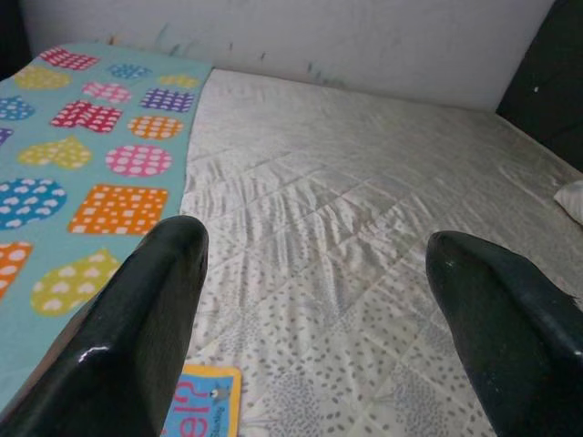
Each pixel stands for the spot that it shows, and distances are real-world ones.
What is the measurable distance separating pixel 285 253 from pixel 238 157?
0.32m

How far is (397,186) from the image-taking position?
871mm

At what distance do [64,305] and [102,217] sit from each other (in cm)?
18.1

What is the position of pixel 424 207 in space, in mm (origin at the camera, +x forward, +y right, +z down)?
(817, 287, -30)

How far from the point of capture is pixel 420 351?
0.50 metres

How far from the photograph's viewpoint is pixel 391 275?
615 millimetres

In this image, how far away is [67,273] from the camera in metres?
0.49

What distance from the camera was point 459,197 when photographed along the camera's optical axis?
0.89 m

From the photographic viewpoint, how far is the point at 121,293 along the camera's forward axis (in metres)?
0.06

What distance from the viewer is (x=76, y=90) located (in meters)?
0.92

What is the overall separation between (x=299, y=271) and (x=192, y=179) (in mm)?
305

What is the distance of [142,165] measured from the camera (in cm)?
73.6

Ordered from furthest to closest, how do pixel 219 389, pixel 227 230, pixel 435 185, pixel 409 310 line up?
pixel 435 185
pixel 227 230
pixel 409 310
pixel 219 389

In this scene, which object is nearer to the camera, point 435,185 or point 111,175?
point 111,175

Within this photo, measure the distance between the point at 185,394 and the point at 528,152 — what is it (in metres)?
1.34

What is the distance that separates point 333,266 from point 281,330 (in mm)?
160

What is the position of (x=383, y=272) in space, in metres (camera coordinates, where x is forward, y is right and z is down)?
(0.618, 0.148, 0.087)

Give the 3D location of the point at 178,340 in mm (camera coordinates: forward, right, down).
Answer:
(79, -25, 26)

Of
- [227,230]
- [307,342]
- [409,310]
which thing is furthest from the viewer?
[227,230]

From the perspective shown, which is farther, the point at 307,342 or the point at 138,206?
the point at 138,206

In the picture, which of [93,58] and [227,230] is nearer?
[227,230]

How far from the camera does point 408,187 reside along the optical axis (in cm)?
88.2

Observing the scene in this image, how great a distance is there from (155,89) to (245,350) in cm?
84.5
